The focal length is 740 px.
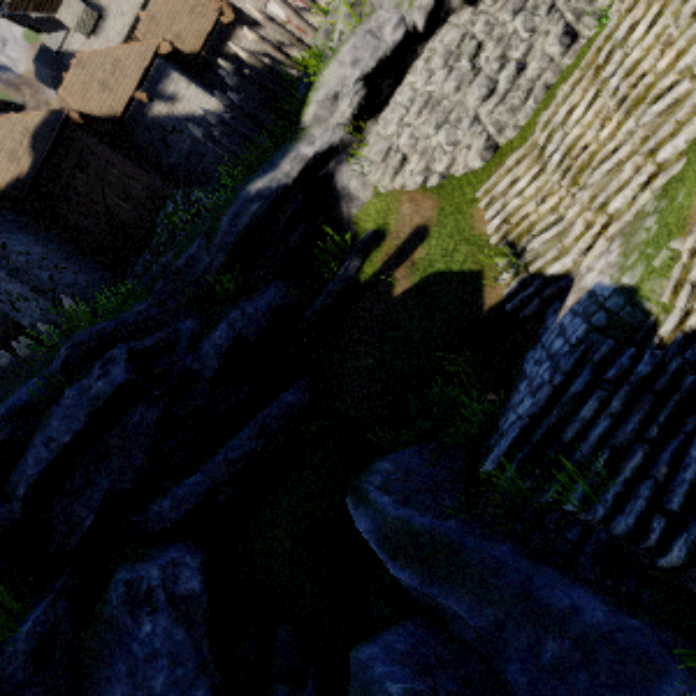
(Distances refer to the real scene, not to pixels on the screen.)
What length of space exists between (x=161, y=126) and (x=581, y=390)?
20495 millimetres

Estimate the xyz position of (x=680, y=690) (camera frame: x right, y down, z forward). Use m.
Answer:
(2.85, 2.94, 6.03)

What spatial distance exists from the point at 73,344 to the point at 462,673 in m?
9.18

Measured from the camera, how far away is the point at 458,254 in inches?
571

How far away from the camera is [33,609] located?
34.8 feet

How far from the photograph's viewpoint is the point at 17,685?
392 inches

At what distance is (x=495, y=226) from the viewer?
14.0 meters

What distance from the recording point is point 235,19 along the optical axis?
88.1 feet

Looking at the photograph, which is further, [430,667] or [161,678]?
[161,678]

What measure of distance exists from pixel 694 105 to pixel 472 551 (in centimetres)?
649

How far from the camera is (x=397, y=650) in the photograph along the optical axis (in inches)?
304

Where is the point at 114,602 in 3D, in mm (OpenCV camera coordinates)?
(-3147, 3494, 10069)

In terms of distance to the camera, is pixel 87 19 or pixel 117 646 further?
pixel 87 19

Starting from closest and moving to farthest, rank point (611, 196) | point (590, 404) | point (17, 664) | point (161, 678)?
point (590, 404), point (161, 678), point (17, 664), point (611, 196)

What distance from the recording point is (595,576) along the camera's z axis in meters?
7.72

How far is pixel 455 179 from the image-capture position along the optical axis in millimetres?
15670

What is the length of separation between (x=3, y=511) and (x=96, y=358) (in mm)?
3186

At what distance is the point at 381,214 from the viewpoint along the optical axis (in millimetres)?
16191

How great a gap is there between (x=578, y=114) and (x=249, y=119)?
8962mm

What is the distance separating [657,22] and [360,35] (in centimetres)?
705

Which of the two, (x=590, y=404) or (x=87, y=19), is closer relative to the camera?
(x=590, y=404)

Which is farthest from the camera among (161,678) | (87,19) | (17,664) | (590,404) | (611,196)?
(87,19)

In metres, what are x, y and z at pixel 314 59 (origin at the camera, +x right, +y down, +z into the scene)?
(-0.71, -6.51, 17.44)
